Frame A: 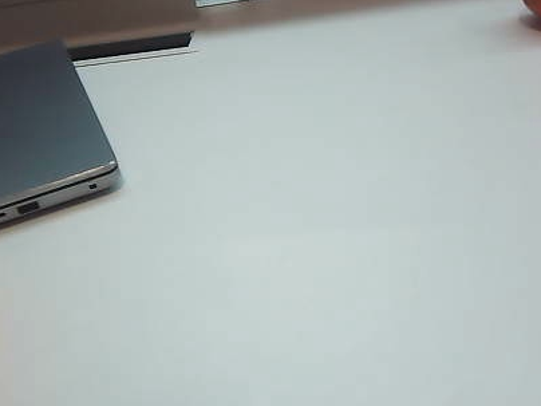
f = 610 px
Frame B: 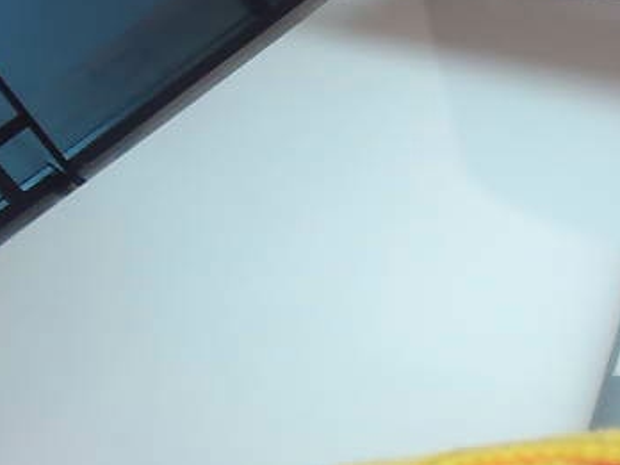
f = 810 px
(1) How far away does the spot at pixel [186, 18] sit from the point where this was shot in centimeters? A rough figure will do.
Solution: I'd say 295 centimeters.
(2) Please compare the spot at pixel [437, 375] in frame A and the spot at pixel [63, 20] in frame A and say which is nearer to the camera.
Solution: Pretty sure it's the spot at pixel [437, 375] in frame A.
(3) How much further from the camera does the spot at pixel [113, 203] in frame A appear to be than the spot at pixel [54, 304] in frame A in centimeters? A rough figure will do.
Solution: Something like 8 centimeters.
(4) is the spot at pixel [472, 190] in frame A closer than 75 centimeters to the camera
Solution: yes
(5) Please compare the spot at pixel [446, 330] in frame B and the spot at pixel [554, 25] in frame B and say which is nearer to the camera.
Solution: the spot at pixel [446, 330] in frame B
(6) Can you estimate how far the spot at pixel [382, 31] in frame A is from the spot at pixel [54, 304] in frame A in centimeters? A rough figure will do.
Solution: Close to 42 centimeters.
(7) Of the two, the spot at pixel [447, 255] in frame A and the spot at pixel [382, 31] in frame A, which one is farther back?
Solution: the spot at pixel [382, 31] in frame A
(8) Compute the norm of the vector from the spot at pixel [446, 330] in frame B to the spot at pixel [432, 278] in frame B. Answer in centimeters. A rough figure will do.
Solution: Straight line: 5 centimeters.
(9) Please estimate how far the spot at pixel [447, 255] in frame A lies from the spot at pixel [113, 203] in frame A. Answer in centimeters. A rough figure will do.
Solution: approx 22 centimeters
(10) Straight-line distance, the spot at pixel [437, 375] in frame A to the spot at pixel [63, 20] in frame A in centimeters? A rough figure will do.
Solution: It's about 63 centimeters.
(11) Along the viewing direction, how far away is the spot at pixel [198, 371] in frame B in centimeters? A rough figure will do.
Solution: About 51 centimeters from the camera.
